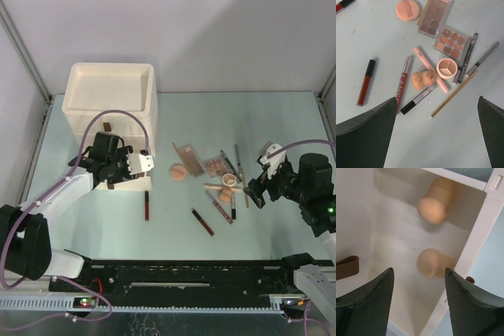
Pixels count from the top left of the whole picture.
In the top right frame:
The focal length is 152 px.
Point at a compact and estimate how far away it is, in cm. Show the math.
Pixel: (447, 68)
Opposite edges: (436, 68), (457, 68)
Apparent size = 457 - 436 = 21 px
True size ~ 4.9 cm
Depth = focal length * true size / apparent size = 152 * 4.9 / 21 = 35.5 cm
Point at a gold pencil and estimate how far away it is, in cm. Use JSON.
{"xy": [453, 93], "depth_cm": 35.2}
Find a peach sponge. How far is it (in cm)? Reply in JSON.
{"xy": [423, 79], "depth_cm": 31.7}
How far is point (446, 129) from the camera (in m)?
0.336
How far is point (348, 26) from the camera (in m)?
0.354
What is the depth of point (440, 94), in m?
0.351
